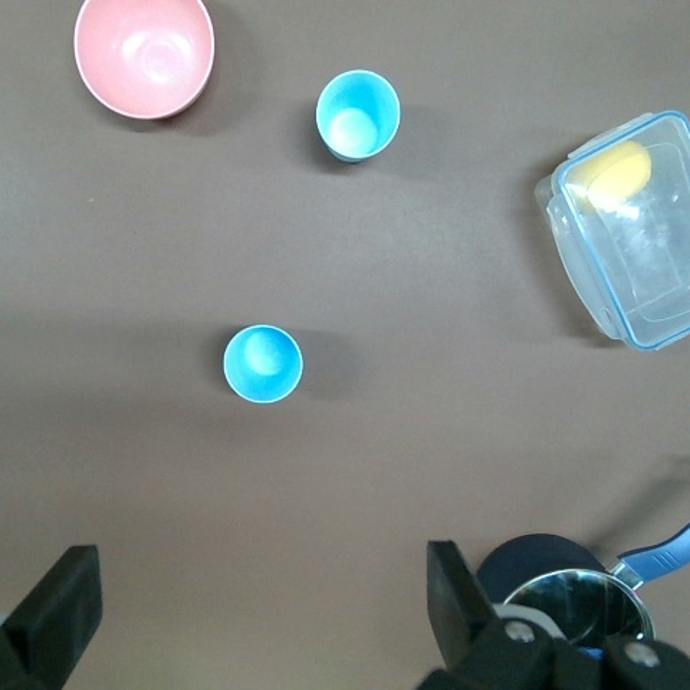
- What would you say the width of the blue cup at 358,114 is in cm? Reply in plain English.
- It's about 8.0 cm across.
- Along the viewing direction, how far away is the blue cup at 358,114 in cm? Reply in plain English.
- About 56.6 cm.
